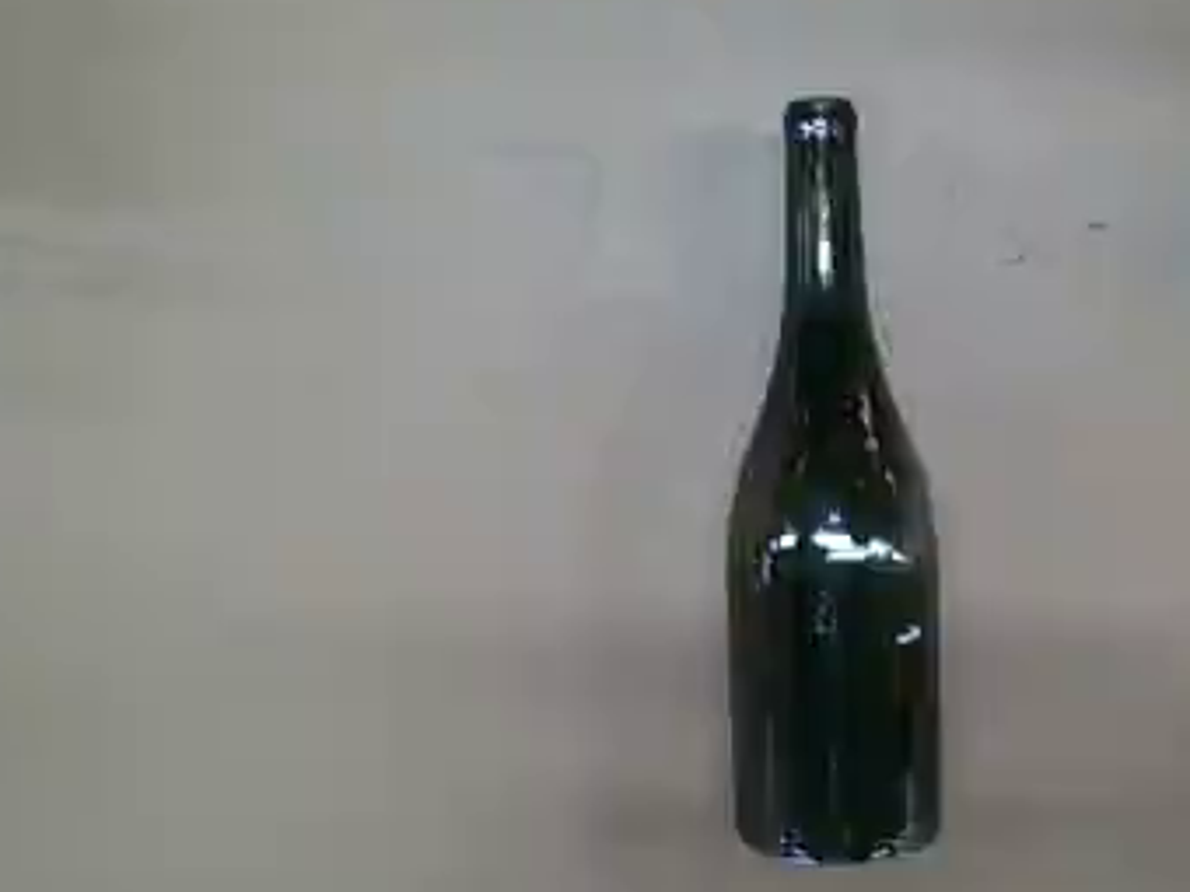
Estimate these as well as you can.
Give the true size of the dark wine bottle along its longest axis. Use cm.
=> around 29 cm
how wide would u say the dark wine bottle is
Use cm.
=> around 7 cm
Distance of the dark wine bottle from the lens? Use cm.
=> around 52 cm
